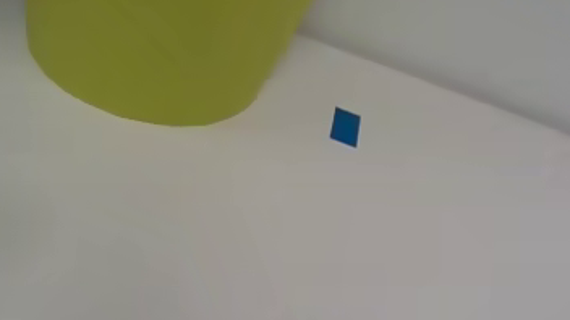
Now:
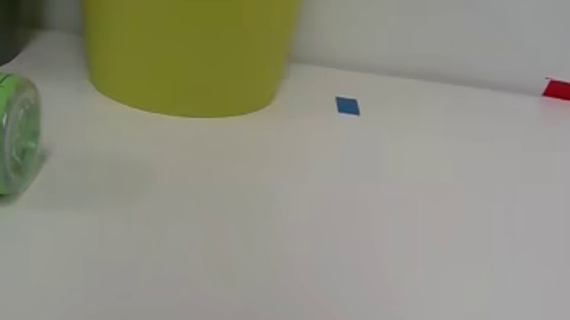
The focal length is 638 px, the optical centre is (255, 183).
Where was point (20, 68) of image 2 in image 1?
out of view
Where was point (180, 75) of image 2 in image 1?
[126, 70]
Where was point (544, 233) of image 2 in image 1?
out of view
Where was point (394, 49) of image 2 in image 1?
[430, 46]
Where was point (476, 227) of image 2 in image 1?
out of view
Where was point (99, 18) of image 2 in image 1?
out of view
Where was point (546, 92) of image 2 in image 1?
out of view
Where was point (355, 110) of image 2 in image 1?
[353, 136]
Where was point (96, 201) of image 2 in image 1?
out of view
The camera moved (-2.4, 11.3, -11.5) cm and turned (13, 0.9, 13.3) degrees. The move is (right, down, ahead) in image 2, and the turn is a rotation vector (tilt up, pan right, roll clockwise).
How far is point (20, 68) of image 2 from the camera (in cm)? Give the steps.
Same point in image 1: out of view, so can't triangulate
Depth by eye ≈ 51.7 cm
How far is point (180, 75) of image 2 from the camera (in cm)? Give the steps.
Same point in image 1: (126, 70)
Lens distortion: small
With the camera's turn undone = (126, 70) rotated by (-13, -0.9, -13.3) degrees = (111, 248)
Disparity in y = 248 - 75 = 173 px
Pixels from centre = 248 - 183 = 65 px
Depth = (focal length * move down - pixels from centre * move ahead) / disparity = (638 * 11.3 - 65 * (-11.5)) / 173 = (7209.4 - (-747.5)) / 173 = 7956.9 / 173 = 46.0 cm
